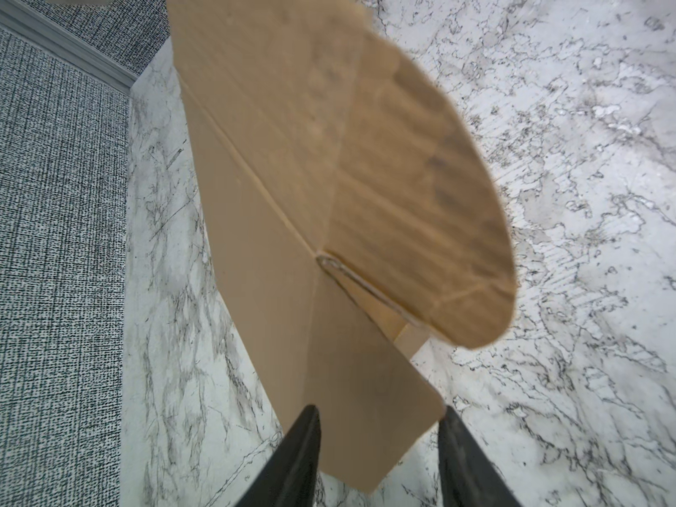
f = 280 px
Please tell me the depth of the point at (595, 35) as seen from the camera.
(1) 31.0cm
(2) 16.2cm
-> (2) 16.2cm
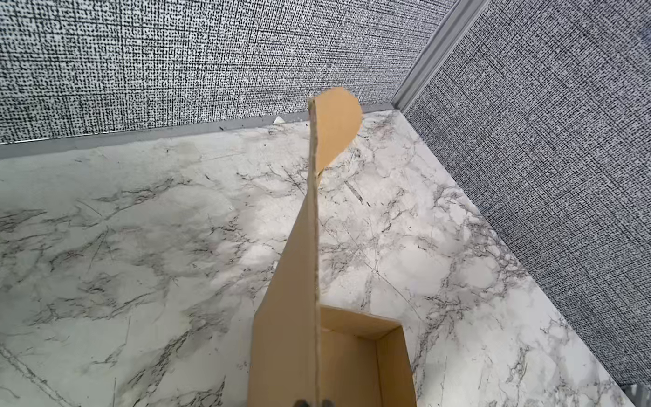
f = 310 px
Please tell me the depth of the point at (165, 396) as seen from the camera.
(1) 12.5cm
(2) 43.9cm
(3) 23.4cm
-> (3) 23.4cm
